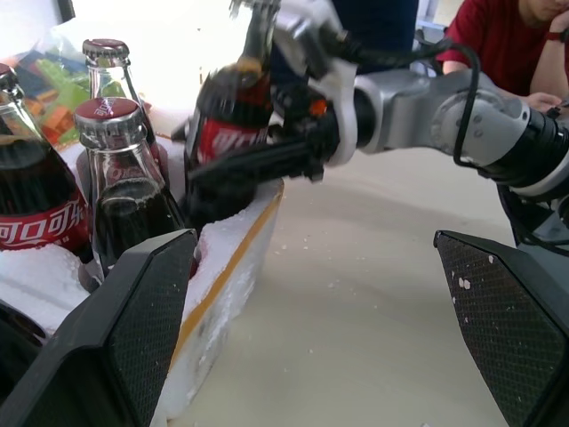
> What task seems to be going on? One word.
Packing
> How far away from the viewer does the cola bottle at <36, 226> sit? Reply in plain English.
The depth is 0.196 m.
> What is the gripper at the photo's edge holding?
Nothing, its jaws are open
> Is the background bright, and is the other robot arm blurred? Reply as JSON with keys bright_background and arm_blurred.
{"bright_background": true, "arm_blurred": true}
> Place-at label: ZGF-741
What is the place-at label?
The place-at label is ZGF-741.
